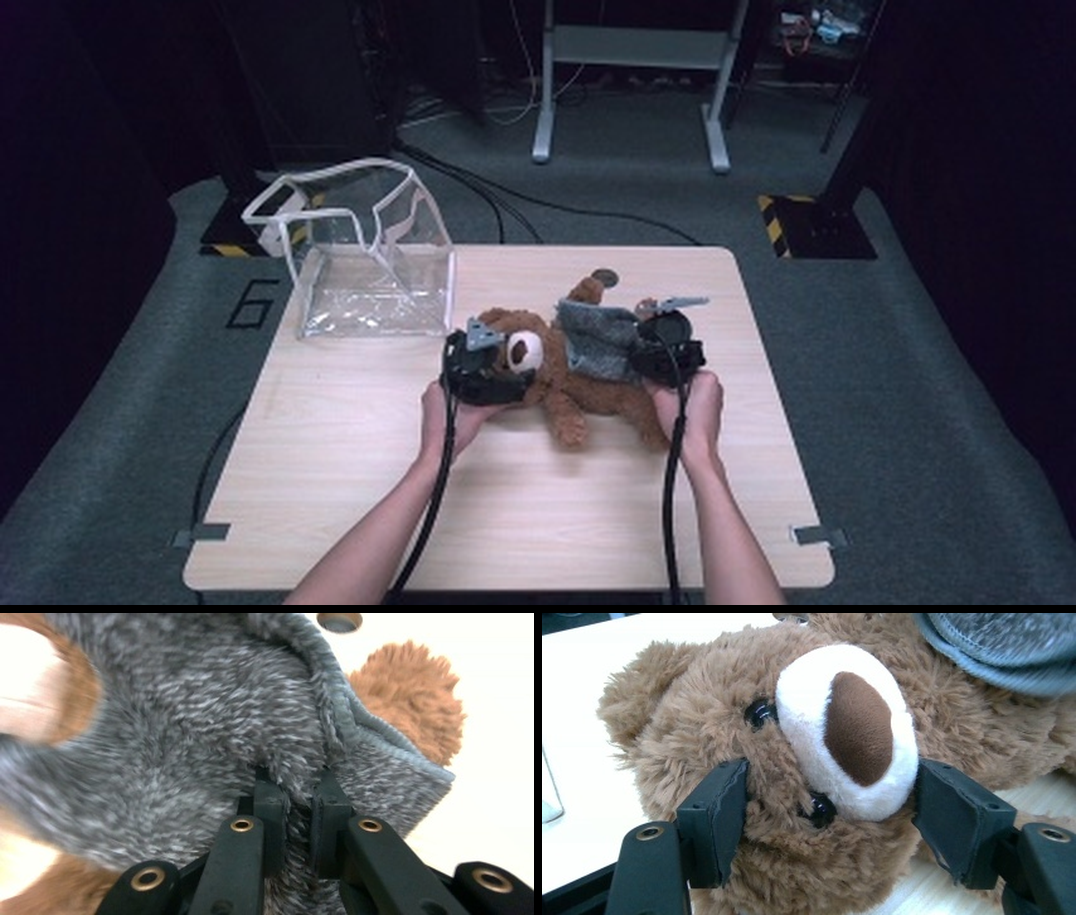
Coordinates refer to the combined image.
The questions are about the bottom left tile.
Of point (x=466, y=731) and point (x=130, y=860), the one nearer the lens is point (x=130, y=860).
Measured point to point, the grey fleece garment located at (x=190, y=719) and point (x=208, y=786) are 1.0in apart.
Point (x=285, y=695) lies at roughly 3.6in from the camera.
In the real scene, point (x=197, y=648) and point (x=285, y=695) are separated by 1.4in, point to point.
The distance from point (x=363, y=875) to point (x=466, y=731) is 9.2in.
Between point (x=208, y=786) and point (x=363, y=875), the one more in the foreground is point (x=363, y=875).
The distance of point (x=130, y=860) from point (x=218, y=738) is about 2.2in.
